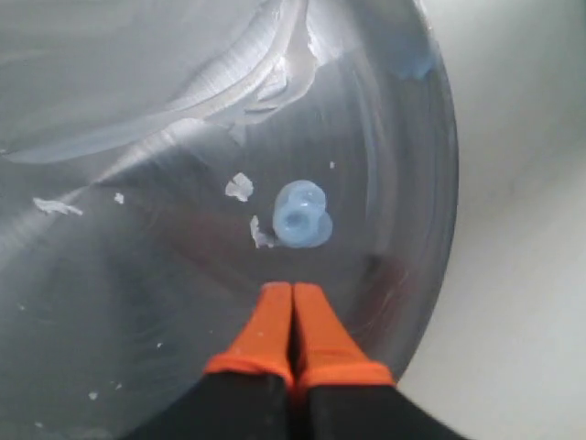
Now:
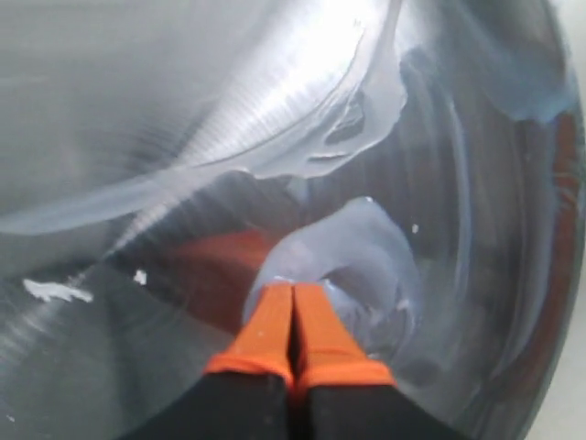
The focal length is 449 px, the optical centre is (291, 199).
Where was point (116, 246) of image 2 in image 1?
[102, 173]
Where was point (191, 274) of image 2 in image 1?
[159, 197]
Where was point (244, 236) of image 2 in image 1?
[198, 168]
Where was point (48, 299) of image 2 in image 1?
[51, 212]
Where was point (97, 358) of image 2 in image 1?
[88, 261]
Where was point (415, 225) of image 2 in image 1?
[332, 162]
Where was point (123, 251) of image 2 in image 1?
[106, 178]
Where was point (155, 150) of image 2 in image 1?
[129, 102]
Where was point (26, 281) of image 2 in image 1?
[34, 199]
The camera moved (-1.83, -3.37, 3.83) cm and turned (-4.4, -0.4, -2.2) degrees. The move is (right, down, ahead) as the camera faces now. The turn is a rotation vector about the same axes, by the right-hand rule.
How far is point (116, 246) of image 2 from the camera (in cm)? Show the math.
In image 1: (102, 173)
Lens distortion: small
Corrected for the turn = (102, 173) rotated by (4.4, 0.4, 2.2) degrees = (106, 131)
Shift in y = 131 - 246 = -115 px
Pixels from centre = 131 - 199 = -68 px
Depth = (focal length · move down - pixels from centre · move ahead) / shift = (449 · (-3.37) - (-68) · 3.83) / (-115) = (-1513.13 - (-260.44)) / (-115) = -1252.69 / (-115) = 10.9 cm
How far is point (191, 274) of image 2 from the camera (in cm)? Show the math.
In image 1: (159, 197)
Lens distortion: small
Corrected for the turn = (159, 197) rotated by (4.4, 0.4, 2.2) degrees = (163, 157)
Shift in y = 157 - 274 = -117 px
Pixels from centre = 157 - 199 = -42 px
Depth = (focal length · move down - pixels from centre · move ahead) / shift = (449 · (-3.37) - (-42) · 3.83) / (-117) = (-1513.13 - (-160.86)) / (-117) = -1352.27 / (-117) = 11.6 cm
